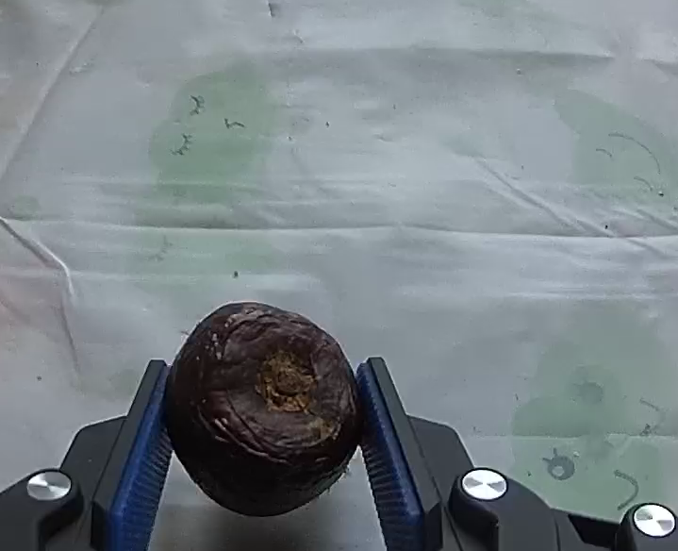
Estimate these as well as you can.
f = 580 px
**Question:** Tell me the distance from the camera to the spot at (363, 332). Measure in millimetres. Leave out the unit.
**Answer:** 150

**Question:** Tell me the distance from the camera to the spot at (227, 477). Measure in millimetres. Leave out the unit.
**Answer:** 97

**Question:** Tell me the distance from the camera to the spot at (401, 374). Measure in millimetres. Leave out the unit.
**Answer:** 143

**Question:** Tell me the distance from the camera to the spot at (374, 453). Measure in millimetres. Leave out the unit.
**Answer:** 99

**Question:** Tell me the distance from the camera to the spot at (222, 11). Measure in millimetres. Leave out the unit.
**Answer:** 246

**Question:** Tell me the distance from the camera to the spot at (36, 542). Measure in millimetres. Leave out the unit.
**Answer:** 60

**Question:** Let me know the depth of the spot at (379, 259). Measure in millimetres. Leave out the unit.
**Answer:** 163

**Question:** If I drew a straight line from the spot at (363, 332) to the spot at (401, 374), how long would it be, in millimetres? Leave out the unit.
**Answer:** 15

